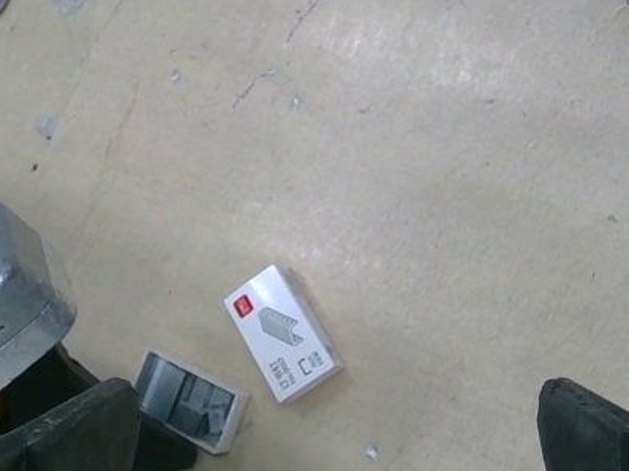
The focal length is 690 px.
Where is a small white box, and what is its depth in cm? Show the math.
Location: (283, 334)
Endpoints: (252, 278), (312, 387)
Size in pixels = √((312 − 252)² + (387 − 278)²) = 124 px
Physical size ≈ 5.6 cm
Distance = focal length × physical size ÷ size in pixels = 690 × 5.6 ÷ 124 = 31.2 cm
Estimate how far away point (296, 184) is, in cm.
32.1
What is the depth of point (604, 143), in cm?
27.4
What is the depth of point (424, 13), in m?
0.304
